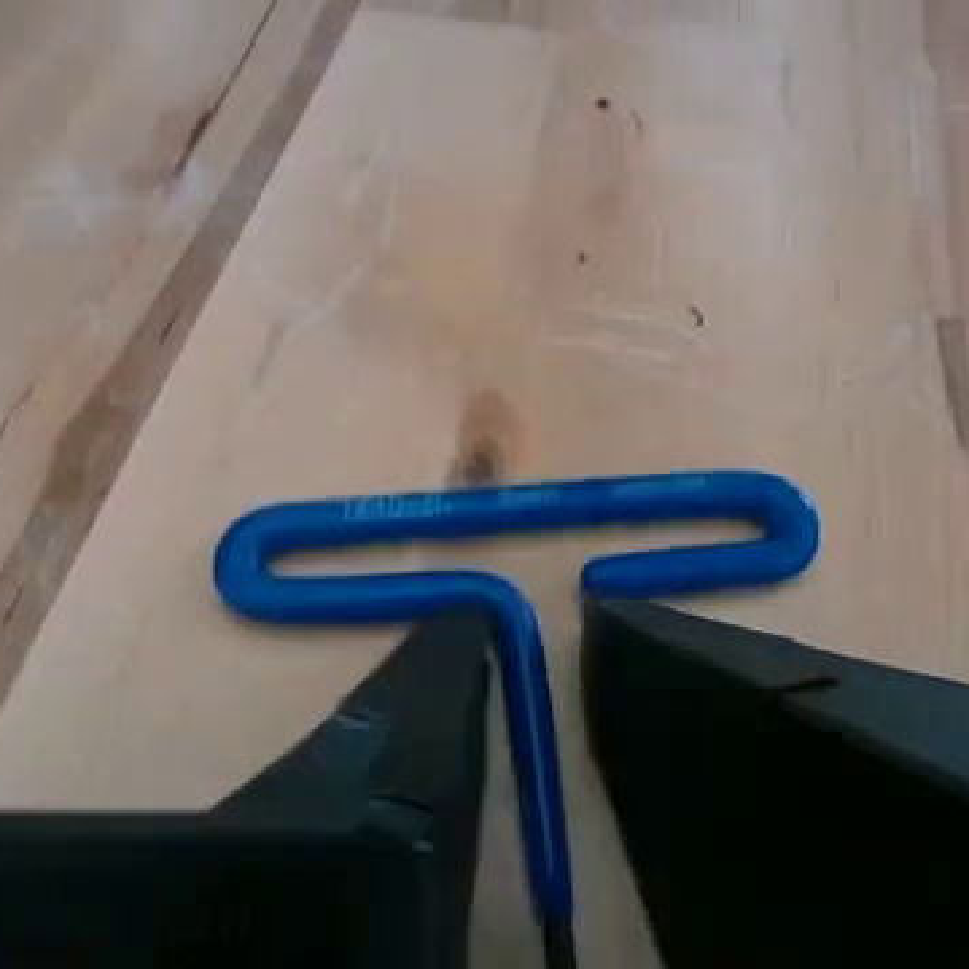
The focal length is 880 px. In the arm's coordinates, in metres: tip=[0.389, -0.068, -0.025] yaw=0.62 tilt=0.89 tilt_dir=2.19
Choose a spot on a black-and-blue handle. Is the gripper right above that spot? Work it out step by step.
Black-and-blue handle: at (752, 496)
Where the gripper would land: (542, 646)
Error right in the image ≈ 0.029 m
Error up in the image ≈ 0.022 m
Image right, in the arm's axes = (cos(yaw), sin(yaw)) = (cos(0.62), sin(0.62)) = (0.814, 0.581)
Image up, in the arm's axes = (-sin(yaw), cos(yaw)) = (-0.581, 0.814)
Move = error right * image right + error up * image up = 0.029 * (0.814, 0.581) + 0.022 * (-0.581, 0.814) = (0.011, 0.035) m
Target = tip + move = (0.389, -0.068) + (0.011, 0.035) = (0.400, -0.033) m
Length of the move = sqrt(0.011^2 + 0.035^2) = 0.037 m
Lined up (within 0.02 m)? 0.037 >= 0.02, so no
